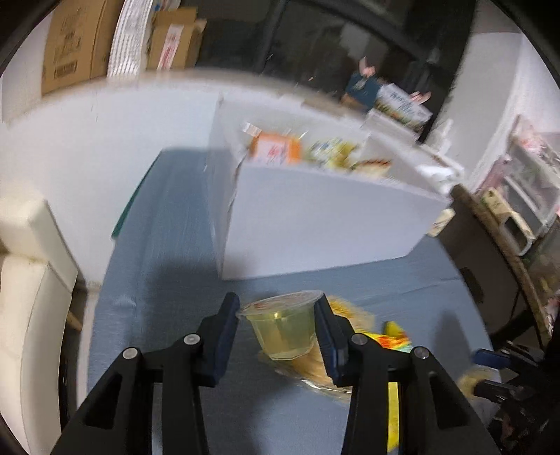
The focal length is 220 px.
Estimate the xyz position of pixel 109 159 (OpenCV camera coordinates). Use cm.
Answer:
(-33.5, -16.6, 31.3)

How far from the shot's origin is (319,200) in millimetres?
146

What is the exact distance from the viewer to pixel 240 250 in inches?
6.50

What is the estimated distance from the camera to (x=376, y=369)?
0.060 metres

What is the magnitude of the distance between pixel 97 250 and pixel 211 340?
64.2 centimetres

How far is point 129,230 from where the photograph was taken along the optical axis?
0.195 meters

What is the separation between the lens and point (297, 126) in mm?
297

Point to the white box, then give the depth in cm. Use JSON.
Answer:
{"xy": [326, 224], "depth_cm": 16.9}

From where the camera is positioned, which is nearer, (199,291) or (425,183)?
(199,291)

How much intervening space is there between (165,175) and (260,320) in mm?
269

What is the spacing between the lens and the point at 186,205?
244 mm

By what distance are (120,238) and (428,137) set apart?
1.023 meters

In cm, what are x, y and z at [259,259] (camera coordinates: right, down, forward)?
(-1.4, 1.4, 18.1)

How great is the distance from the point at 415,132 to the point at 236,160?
945 mm

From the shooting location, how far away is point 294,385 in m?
0.142

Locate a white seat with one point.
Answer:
(31, 279)

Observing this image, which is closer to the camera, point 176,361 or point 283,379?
point 176,361

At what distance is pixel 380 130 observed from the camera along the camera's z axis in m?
0.394

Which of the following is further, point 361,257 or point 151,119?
point 151,119
